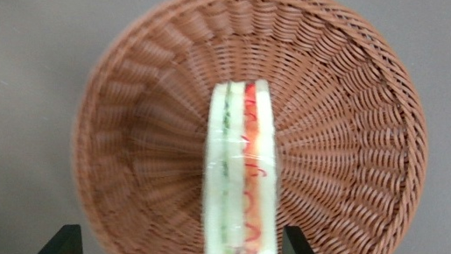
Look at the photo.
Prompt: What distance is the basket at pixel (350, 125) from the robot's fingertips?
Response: 21.3 cm

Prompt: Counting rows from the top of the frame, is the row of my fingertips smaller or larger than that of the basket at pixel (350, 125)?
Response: larger

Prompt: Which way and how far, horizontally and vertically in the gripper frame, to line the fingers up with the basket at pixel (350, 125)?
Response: right by 14.3 cm, then up by 2.3 cm

